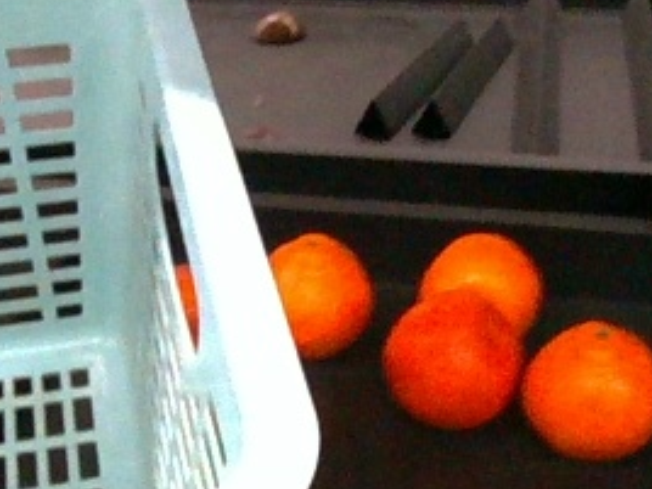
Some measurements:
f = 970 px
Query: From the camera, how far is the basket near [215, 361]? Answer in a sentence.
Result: In camera coordinates, the basket near [215, 361] has a depth of 254 millimetres.
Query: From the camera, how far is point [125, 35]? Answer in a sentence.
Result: In camera coordinates, point [125, 35] has a depth of 399 millimetres.
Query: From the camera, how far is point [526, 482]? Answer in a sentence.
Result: In camera coordinates, point [526, 482] has a depth of 607 millimetres.
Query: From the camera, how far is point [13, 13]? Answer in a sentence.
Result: In camera coordinates, point [13, 13] has a depth of 393 millimetres.
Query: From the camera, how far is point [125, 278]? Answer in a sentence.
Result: In camera coordinates, point [125, 278] has a depth of 468 millimetres.
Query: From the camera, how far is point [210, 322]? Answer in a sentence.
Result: In camera coordinates, point [210, 322] has a depth of 260 millimetres.
